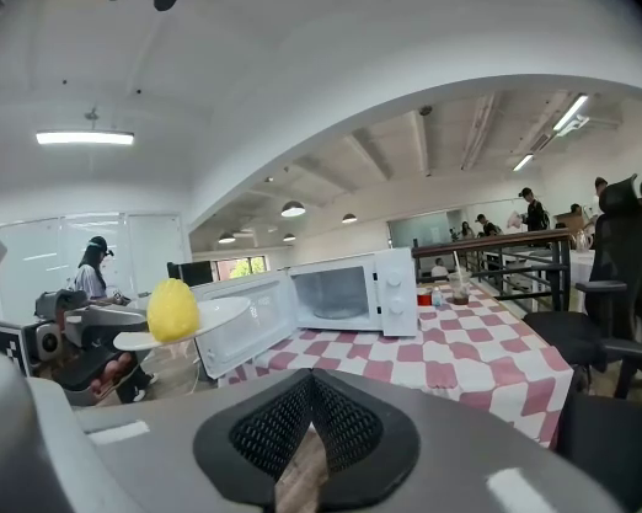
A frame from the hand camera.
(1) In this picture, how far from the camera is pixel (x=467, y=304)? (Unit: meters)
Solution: 0.612 m.
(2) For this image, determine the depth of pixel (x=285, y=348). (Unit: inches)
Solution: 21.4 in.
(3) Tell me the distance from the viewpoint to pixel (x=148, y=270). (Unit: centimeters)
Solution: 238.5 cm.
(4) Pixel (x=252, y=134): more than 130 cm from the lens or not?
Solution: Yes.
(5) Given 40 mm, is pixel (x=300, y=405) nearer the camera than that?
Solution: No.
